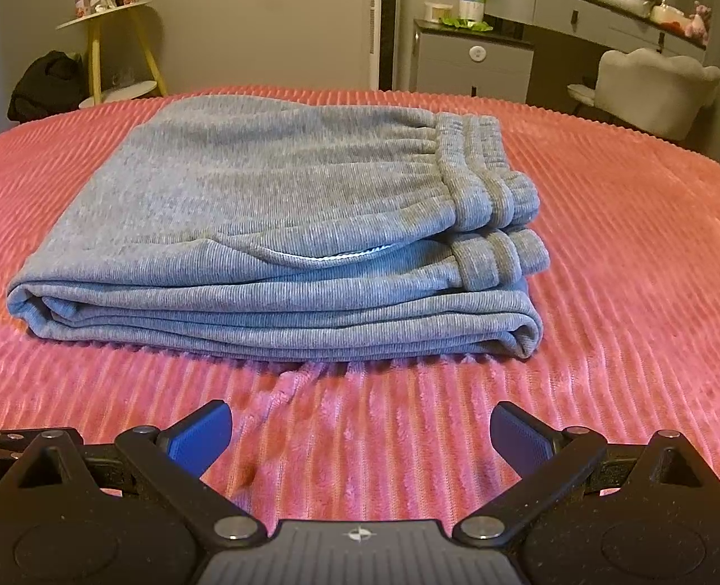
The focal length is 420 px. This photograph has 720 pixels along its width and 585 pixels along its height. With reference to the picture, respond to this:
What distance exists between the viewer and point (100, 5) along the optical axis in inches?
47.16

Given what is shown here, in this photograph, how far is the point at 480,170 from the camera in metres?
0.221

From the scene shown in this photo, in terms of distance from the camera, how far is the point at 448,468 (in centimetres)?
16.5

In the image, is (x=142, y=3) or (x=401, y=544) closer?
(x=401, y=544)

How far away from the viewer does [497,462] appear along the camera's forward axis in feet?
0.544

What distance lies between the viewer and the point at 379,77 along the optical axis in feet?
4.850

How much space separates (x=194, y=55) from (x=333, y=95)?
1.637 meters

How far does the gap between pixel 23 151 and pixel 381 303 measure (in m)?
0.660

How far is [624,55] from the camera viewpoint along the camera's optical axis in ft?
3.151

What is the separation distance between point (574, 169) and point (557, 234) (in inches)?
6.06

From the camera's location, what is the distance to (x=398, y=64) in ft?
4.845

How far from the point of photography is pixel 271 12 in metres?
1.563

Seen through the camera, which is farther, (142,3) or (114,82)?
(114,82)

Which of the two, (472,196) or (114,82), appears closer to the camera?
(472,196)

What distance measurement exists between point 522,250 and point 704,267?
0.817 feet

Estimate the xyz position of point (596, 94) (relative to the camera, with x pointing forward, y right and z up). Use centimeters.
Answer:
(114.5, 80.5, 68.8)

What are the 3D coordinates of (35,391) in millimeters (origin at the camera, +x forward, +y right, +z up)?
(180, -186, -54)
